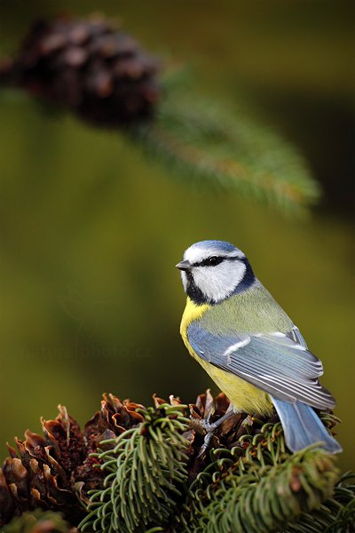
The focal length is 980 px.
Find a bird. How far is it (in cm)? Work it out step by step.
Location: (250, 345)
Edge pixels: (188, 249), (332, 453)
Span in pixels = sqrt((332 - 188)^2 + (453 - 249)^2) = 250 px
Real span ≈ 11.0 cm
Depth = focal length * real span / span in pixels = 980 * 11.0 / 250 = 43.1 cm
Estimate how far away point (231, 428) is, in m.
0.382
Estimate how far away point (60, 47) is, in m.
0.500
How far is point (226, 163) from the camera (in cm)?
50.4
